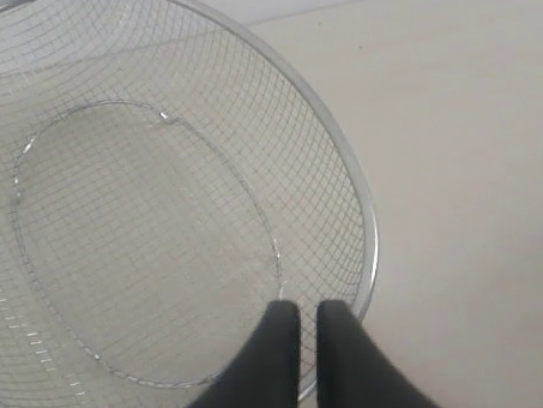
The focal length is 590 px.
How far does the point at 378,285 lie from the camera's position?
0.315 m

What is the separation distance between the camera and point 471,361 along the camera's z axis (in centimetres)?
28.6

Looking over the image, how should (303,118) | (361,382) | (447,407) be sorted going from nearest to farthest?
(361,382) < (447,407) < (303,118)

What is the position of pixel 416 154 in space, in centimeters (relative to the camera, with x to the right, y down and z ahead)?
(9.1, -3.1, 36.4)

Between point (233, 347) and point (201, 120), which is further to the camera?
point (201, 120)

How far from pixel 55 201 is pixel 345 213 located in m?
0.172

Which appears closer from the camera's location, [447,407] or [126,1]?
[447,407]

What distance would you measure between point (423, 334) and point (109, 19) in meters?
0.298

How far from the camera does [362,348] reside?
91mm

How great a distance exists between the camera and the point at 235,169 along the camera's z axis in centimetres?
36.7

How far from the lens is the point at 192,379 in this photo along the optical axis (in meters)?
0.293

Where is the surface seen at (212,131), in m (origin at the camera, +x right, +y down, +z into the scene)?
(-0.038, -0.047, 0.387)

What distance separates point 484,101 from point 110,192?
24.7cm

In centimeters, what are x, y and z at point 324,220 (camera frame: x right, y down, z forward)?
(3.1, 0.9, 34.0)

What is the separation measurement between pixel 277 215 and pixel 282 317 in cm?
24.4

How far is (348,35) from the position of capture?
1.424 ft

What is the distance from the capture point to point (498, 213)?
13.15 inches

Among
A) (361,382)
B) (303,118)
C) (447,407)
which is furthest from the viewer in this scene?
(303,118)

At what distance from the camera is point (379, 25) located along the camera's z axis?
0.437 meters

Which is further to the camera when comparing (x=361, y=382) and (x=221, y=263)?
(x=221, y=263)

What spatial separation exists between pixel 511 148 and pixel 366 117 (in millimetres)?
93

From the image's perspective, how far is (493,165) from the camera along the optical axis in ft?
1.164

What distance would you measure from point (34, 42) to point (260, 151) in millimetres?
175
